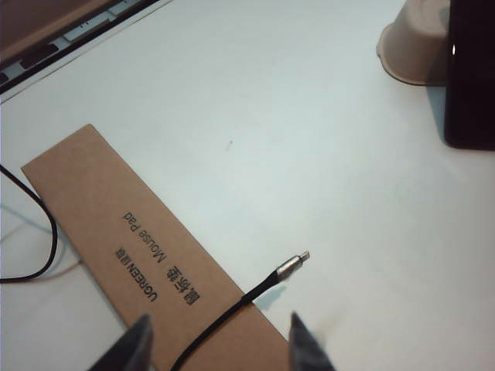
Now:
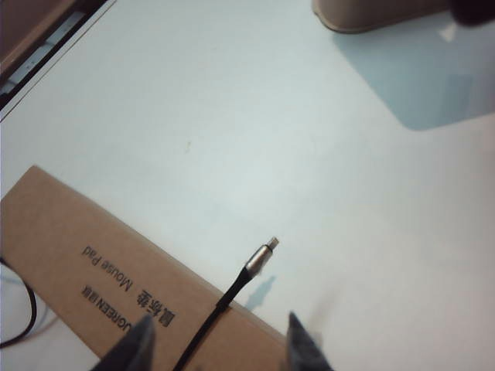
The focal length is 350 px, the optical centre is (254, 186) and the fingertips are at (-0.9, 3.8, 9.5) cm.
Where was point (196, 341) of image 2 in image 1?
[216, 325]
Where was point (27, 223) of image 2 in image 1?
[73, 175]
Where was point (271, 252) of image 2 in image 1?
[301, 263]
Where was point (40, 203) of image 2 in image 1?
[90, 160]
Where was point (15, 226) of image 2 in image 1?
[60, 174]
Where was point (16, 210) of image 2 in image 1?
[65, 160]
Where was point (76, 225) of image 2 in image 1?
[122, 190]
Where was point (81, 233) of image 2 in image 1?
[125, 199]
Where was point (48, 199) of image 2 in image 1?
[98, 159]
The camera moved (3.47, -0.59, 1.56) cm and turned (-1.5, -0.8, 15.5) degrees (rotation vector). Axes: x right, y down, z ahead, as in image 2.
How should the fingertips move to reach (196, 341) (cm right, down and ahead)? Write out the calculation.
In image 1: (216, 325)
Lens distortion: small
Corrected for the turn = (216, 325) rotated by (1.5, 0.8, -15.5) degrees = (258, 319)
Parallax in x = 258 − 196 = 62 px
Pixels from centre = 258 − 254 = 4 px
Depth = (focal length × move right − pixels from centre × move ahead) ÷ parallax = (350 × 3.47 − 4 × 1.56) ÷ 62 = (1214.5 − 6.24) ÷ 62 = 1208.26 ÷ 62 = 19.5 cm
Right of the camera = (x − centre x) × depth ÷ focal length = (196 − 254) × 19.5 ÷ 350 = -3.2 cm
Down from the camera = (y − centre y) × depth ÷ focal length = (341 − 186) × 19.5 ÷ 350 = 8.6 cm
From the fingertips = (right, down, depth) − fingertips = (-3.2, 8.6, 19.5) − (-0.9, 3.8, 9.5) = (-2.3, 4.8, 10.0) cm
Between the fingers? no
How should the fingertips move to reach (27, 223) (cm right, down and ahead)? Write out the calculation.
In image 1: (73, 175)
Lens distortion: small
Corrected for the turn = (73, 175) rotated by (1.5, 0.8, -15.5) degrees = (82, 214)
Parallax in x = 82 − 27 = 55 px
Pixels from centre = 82 − 254 = -172 px
Depth = (focal length × move right − pixels from centre × move ahead) ÷ parallax = (350 × 3.47 − (-172) × 1.56) ÷ 55 = (1214.5 − (-268.32)) ÷ 55 = 1482.82 ÷ 55 = 27.0 cm
Right of the camera ≈ -17.4 cm
Down from the camera ≈ 2.9 cm
From the fingertips = (right, down, depth) − fingertips = (-17.4, 2.9, 27.0) − (-0.9, 3.8, 9.5) = (-16.5, -0.9, 17.5) cm
Between the fingers? no
